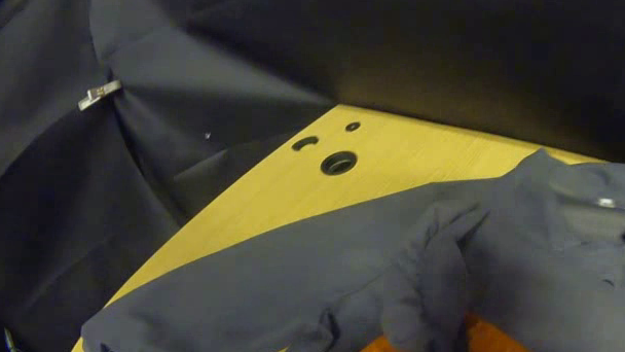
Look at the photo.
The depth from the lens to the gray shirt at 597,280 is 18 cm.
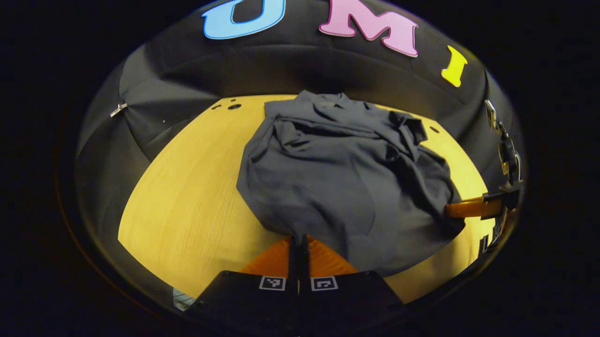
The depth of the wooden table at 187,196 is 21 cm.
